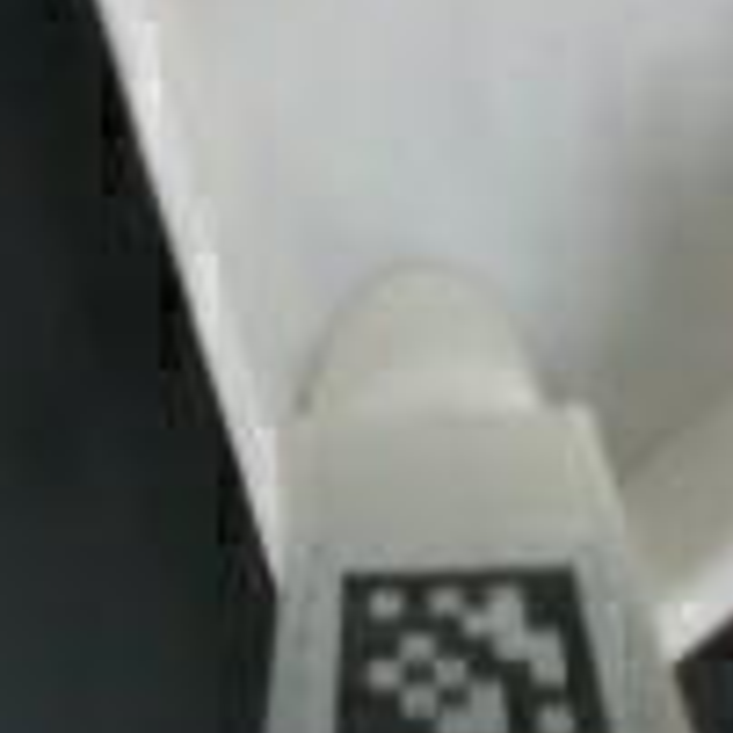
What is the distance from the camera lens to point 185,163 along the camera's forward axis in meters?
0.12

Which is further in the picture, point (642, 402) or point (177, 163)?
point (642, 402)

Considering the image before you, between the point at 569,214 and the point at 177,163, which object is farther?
the point at 569,214

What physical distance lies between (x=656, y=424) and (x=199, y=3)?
69mm

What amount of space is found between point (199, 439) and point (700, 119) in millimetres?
71

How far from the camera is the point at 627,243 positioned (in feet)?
0.50

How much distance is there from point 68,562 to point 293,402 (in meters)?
0.03

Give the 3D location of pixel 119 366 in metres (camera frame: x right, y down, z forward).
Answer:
(-0.033, 0.000, 0.153)

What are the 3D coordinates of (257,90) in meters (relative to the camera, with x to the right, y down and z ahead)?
(-0.014, -0.020, 0.148)

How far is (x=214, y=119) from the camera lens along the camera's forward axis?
148 millimetres

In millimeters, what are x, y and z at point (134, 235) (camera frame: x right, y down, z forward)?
(-30, -9, 151)

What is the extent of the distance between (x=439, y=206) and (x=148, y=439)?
0.140 feet

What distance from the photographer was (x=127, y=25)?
0.12m

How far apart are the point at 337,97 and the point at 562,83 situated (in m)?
0.03

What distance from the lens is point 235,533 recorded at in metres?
0.16

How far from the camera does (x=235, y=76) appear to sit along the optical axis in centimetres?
14.8

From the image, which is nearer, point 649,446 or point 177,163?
point 177,163

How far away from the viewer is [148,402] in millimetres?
154

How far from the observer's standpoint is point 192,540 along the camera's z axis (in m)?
0.16

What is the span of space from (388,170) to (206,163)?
1.06 inches

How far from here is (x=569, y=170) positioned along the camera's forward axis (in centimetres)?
15.2
